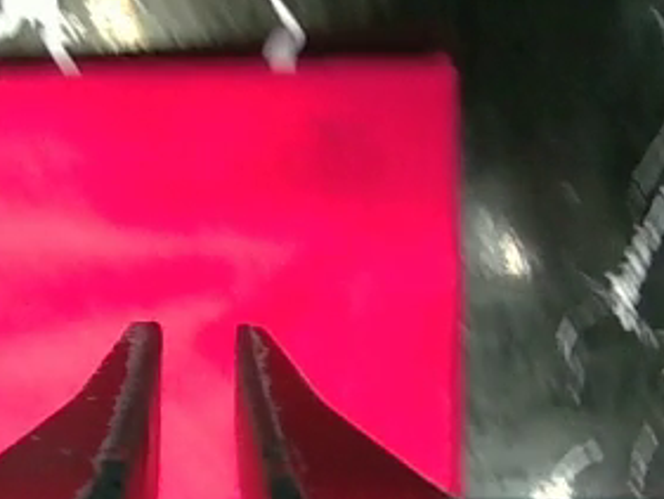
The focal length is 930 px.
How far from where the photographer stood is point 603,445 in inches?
7.69

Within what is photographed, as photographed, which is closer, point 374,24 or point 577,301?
point 374,24

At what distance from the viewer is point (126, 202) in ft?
0.59

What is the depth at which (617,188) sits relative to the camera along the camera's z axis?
0.17 meters

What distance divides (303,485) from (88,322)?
120mm

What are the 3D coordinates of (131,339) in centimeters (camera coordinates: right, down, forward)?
(-3.0, 1.3, 13.4)

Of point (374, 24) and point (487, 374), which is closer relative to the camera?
point (374, 24)

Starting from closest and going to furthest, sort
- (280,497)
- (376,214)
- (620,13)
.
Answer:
(280,497), (620,13), (376,214)

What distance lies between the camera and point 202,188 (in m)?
0.18

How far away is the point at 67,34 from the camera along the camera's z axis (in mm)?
165

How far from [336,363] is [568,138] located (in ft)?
0.21

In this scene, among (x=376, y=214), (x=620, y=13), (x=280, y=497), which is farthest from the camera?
(x=376, y=214)

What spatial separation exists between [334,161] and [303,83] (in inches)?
0.62

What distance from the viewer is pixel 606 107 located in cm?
16.1

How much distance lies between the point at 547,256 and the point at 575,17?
44 millimetres

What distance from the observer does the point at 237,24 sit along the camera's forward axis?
0.16 meters

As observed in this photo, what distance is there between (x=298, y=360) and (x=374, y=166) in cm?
4.7

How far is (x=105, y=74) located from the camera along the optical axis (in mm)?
168

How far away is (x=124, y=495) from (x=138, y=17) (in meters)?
0.10

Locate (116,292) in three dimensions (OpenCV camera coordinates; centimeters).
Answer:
(-4.5, 0.9, 18.9)

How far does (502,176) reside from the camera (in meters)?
0.17

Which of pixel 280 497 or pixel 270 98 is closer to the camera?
pixel 280 497

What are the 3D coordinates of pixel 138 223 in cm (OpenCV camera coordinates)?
(-3.9, -0.5, 18.1)
